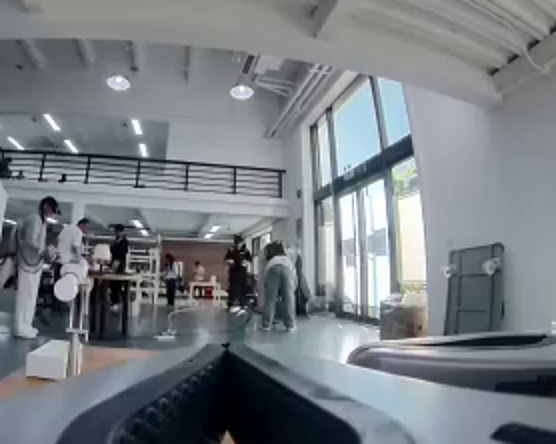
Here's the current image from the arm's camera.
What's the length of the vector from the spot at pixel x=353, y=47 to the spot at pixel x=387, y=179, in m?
around 3.070 m
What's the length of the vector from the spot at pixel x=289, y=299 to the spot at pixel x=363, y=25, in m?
around 3.701 m
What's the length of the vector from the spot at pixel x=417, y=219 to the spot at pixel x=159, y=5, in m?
around 4.095 m
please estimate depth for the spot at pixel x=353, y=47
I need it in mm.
around 2039 mm
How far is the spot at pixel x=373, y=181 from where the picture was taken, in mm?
around 5210 mm
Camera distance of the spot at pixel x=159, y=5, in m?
around 1.561 m
